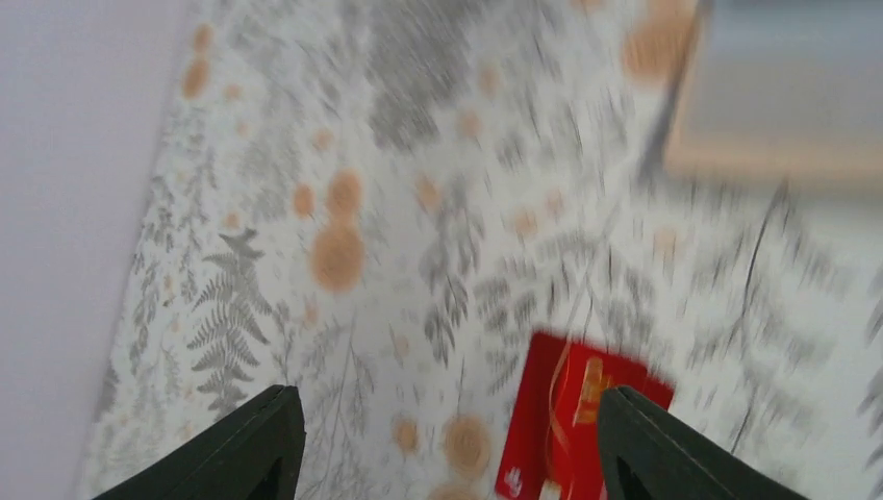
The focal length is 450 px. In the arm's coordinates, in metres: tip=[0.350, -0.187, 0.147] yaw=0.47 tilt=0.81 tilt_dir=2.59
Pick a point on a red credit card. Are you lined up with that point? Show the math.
Red credit card: at (550, 466)
Going straight down, the gripper lands at: (590, 378)
Offset right in the picture: about -0.022 m
Offset up in the picture: about -0.039 m
Picture right, in the arm's axes = (cos(yaw), sin(yaw)) = (cos(0.47), sin(0.47)) = (0.892, 0.453)
Picture up, in the arm's axes = (-sin(yaw), cos(yaw)) = (-0.453, 0.892)
Move = offset right * picture right + offset up * picture up = -0.022 * (0.892, 0.453) + (-0.039) * (-0.453, 0.892) = (-0.002, -0.045) m
Target = tip + move = (0.350, -0.187) + (-0.002, -0.045) = (0.348, -0.232) m
Length of the move = sqrt((-0.002)^2 + (-0.045)^2) = 0.045 m
Lined up (within 0.02 m)? 0.045 >= 0.02, so no
